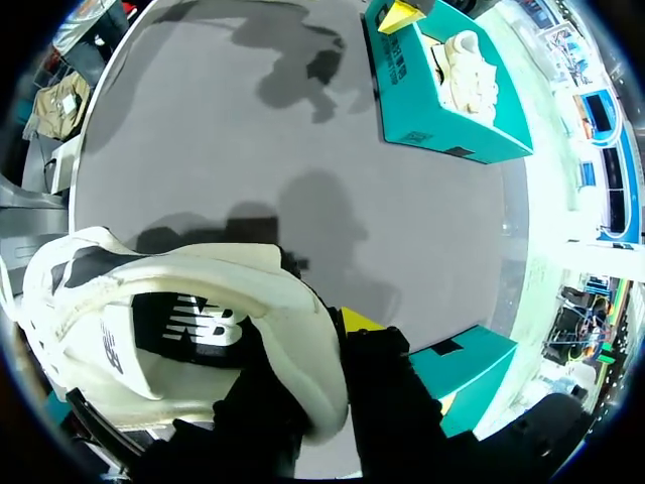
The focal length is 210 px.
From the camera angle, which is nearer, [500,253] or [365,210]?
[365,210]

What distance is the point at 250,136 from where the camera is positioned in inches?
10.77

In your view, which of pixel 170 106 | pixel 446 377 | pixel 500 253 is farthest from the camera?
pixel 500 253

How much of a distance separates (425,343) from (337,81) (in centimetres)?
52.4

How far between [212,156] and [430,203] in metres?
0.36

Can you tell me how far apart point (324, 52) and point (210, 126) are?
9.46 inches

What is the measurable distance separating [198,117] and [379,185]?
1.008 feet

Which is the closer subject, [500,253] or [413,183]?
[413,183]

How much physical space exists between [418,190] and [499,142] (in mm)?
175

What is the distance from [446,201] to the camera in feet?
1.16

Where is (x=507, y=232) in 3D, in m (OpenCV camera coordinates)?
(0.469, 0.000, 0.410)

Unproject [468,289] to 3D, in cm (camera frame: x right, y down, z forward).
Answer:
(30.8, 12.6, 38.2)

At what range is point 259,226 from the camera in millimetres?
285

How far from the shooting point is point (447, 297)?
0.37 metres

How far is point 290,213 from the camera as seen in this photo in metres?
0.29

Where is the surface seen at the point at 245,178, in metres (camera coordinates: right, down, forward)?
(-0.114, -0.074, 0.276)

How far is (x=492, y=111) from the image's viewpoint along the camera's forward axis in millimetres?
273

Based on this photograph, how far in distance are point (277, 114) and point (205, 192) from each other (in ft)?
0.51

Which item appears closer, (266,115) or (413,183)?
(266,115)

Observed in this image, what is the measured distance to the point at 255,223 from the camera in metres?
0.28

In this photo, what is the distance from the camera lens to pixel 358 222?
0.32 meters

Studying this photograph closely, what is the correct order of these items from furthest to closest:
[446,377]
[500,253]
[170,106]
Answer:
[500,253] > [446,377] > [170,106]

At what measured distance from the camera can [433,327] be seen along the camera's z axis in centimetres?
36.5
